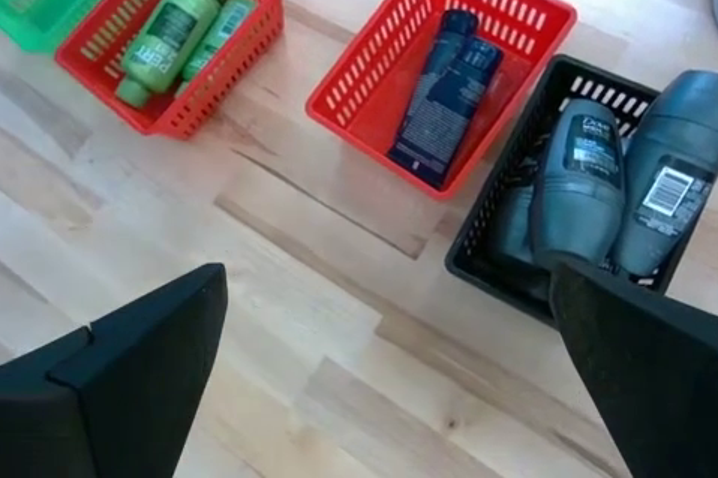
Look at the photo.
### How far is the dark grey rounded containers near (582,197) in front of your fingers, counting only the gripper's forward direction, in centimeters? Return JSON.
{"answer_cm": 13.4}

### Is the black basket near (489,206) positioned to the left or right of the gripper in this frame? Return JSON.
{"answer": "right"}

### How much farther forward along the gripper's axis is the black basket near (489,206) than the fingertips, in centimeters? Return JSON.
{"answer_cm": 19.0}

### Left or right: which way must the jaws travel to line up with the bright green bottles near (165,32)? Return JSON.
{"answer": "left"}

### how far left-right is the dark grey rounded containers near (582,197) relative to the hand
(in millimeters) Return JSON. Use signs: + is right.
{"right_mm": 104}

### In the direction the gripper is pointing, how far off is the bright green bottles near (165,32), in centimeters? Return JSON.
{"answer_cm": 28.7}

